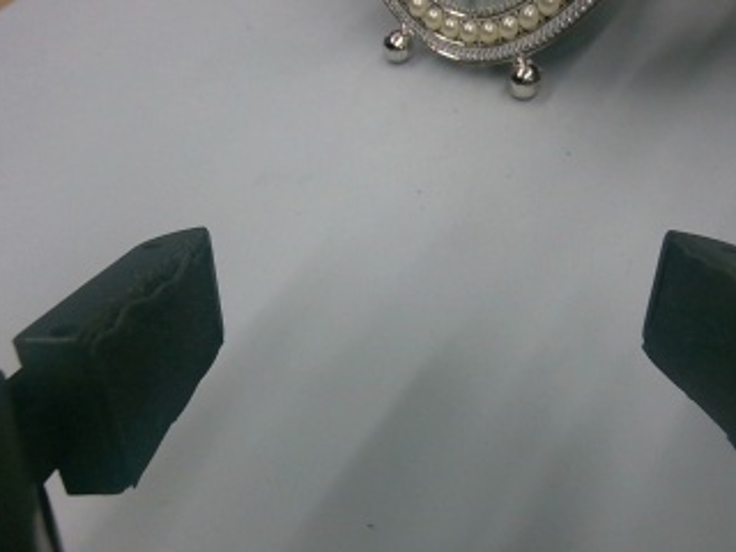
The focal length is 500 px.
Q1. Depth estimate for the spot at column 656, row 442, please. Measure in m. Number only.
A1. 0.113

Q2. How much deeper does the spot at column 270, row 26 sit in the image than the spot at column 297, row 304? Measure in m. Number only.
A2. 0.087

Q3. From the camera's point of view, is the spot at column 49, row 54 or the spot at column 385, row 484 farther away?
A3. spot at column 49, row 54

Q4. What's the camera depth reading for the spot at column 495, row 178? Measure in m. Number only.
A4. 0.165

